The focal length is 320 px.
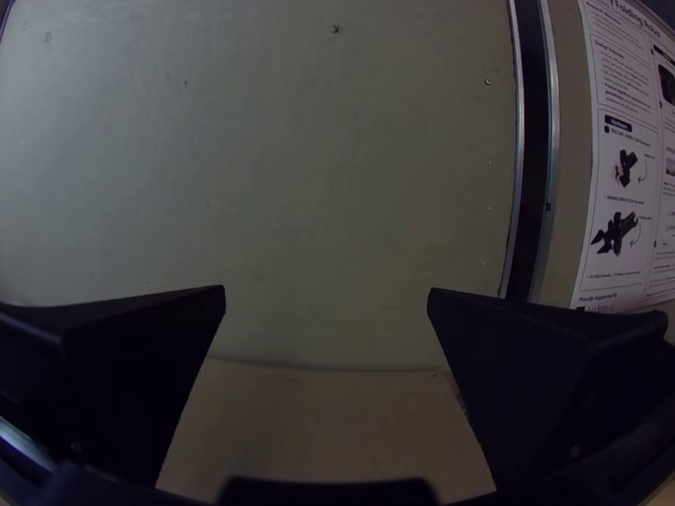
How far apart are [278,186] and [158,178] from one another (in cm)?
24.8

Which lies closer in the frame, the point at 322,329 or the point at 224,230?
the point at 224,230

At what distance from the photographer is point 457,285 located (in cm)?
61.0

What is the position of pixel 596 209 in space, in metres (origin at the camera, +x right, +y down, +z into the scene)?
(0.596, -0.077, 0.558)

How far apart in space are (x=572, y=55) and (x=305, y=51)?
0.597 m

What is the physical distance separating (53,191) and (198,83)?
1.534 feet

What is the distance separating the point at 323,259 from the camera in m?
0.592

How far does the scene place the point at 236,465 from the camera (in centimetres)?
37.0

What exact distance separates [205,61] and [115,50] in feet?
0.813

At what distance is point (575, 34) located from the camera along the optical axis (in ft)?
1.499

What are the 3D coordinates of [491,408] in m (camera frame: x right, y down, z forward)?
(0.040, 0.042, 0.070)

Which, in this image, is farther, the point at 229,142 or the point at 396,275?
the point at 396,275

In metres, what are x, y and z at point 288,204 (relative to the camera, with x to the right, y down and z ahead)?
(-0.088, -0.086, 0.568)

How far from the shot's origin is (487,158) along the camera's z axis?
0.553 metres

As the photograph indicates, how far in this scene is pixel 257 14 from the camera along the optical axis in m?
0.479

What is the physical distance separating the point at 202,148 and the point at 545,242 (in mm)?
714

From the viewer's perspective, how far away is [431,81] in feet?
1.697

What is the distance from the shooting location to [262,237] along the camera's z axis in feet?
1.907

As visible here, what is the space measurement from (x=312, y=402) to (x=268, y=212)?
0.353 metres

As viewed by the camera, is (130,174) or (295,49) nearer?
(295,49)

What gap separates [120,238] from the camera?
0.579 metres
